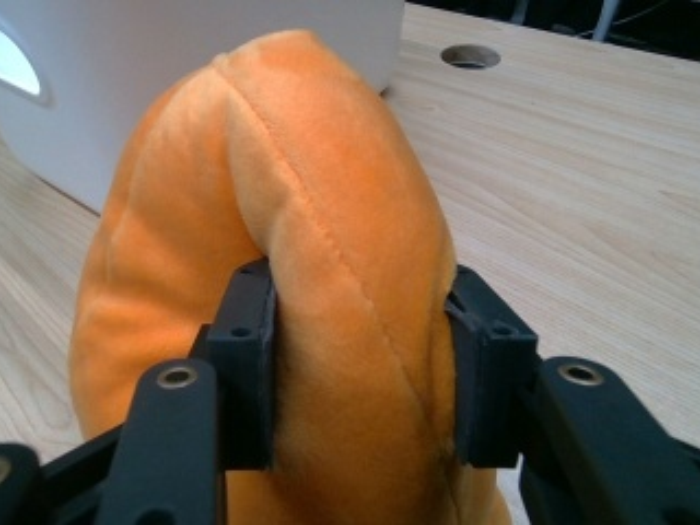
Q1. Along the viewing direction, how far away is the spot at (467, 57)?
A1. 0.409 meters

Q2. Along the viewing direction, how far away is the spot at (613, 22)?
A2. 1.701 meters

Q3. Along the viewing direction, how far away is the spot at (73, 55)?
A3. 0.171 meters

